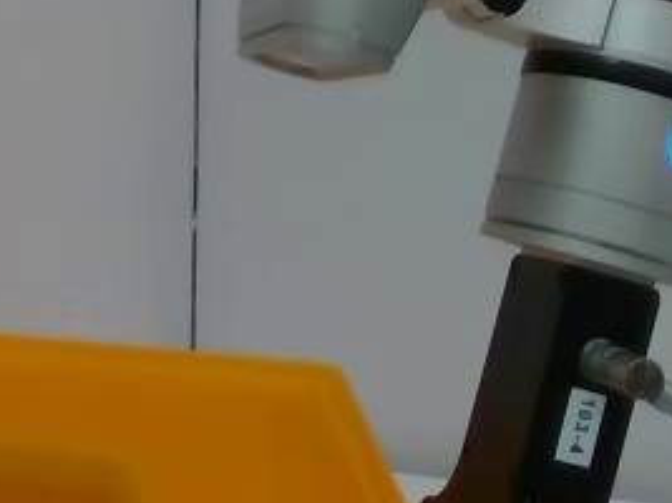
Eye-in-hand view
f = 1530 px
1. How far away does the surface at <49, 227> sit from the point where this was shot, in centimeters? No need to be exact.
about 79 centimeters
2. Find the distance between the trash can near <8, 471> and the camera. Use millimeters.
about 420 millimeters
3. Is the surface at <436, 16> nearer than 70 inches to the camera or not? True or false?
true
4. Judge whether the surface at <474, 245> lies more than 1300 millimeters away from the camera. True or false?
false
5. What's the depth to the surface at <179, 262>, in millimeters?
about 910 millimeters
